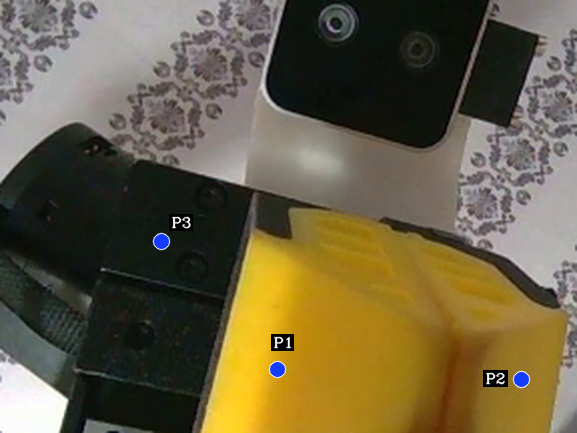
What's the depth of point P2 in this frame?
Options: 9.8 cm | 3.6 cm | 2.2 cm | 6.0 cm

9.8 cm

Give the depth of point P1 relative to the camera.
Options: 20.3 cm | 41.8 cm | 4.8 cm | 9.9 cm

9.9 cm

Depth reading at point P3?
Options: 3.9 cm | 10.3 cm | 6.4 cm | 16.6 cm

16.6 cm

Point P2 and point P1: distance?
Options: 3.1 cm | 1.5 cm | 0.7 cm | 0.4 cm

3.1 cm

